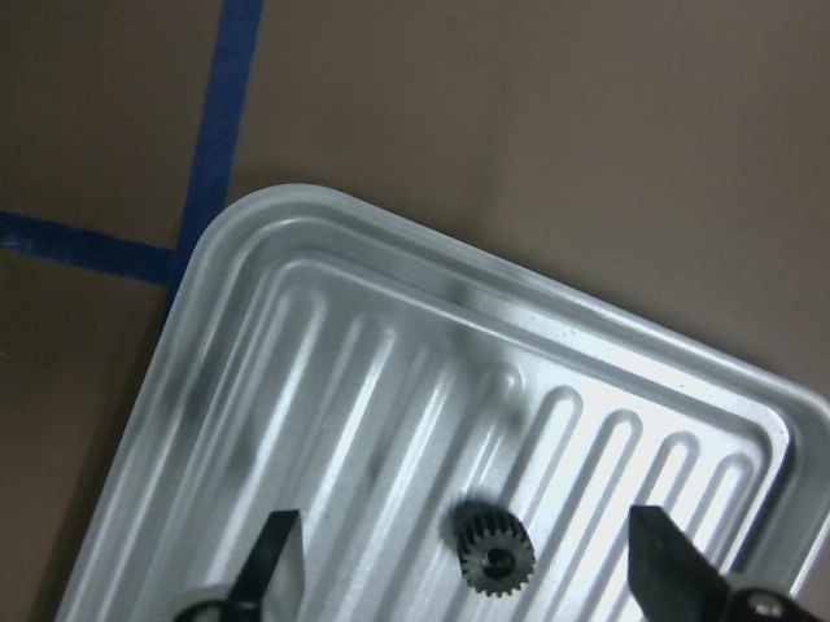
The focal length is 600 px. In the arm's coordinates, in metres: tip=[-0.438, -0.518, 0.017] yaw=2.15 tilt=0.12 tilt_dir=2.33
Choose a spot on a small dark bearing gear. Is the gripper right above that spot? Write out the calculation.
Small dark bearing gear: pixel (497, 557)
Going straight down, the gripper lands at: (450, 501)
Error right in the picture ≈ 0.012 m
Error up in the picture ≈ -0.015 m
Picture right, in the arm's axes = (cos(yaw), sin(yaw)) = (cos(2.15), sin(2.15)) = (-0.547, 0.837)
Picture up, in the arm's axes = (-sin(yaw), cos(yaw)) = (-0.837, -0.547)
Move = error right × picture right + error up × picture up = 0.012 × (-0.547, 0.837) + (-0.015) × (-0.837, -0.547) = (0.006, 0.018) m
New position = tip + move = (-0.438, -0.518) + (0.006, 0.018) = (-0.432, -0.500) m
Distance to move = √(0.006² + 0.018²) = 0.019 m
Lined up (within 0.02 m)? 0.019 < 0.02, so yes
